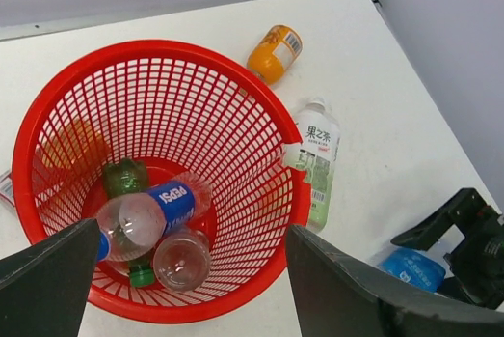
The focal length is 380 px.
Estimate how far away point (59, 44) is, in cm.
57.3
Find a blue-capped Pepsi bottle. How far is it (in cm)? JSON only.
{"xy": [133, 220], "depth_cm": 36.6}
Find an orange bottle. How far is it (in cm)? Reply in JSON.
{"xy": [278, 49], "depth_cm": 58.7}
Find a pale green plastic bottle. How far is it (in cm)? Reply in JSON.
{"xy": [315, 155], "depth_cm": 52.4}
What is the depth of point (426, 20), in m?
0.75
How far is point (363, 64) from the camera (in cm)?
71.3
